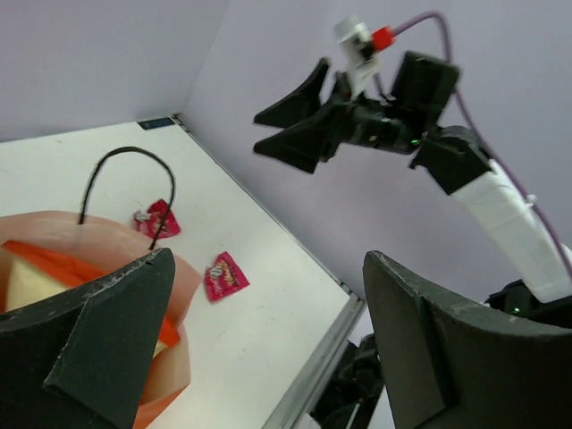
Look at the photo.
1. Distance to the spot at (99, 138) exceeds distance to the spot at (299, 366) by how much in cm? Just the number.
11.5
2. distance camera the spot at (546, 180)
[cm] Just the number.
62.6
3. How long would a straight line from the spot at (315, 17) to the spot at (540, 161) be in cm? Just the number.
52.1
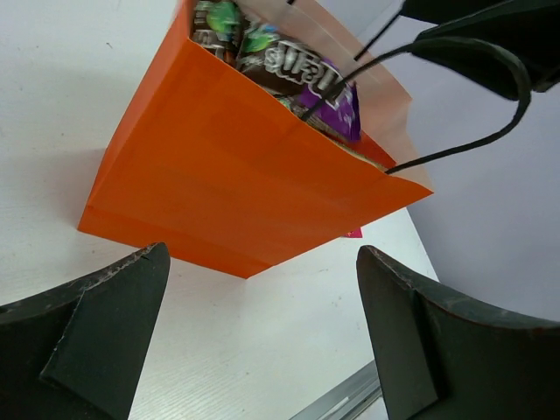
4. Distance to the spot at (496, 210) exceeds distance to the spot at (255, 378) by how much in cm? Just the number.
30.2
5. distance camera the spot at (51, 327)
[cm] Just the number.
7.3
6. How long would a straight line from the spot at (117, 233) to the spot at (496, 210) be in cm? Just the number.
71.9
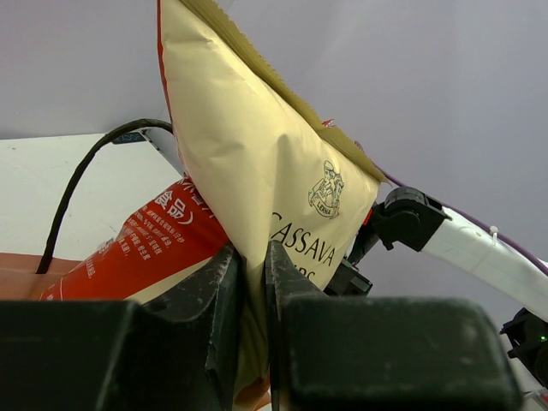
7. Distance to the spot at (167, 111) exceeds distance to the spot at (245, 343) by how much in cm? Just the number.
78.4
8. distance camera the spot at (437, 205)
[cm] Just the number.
44.0
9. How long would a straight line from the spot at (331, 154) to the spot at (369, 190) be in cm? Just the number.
3.6
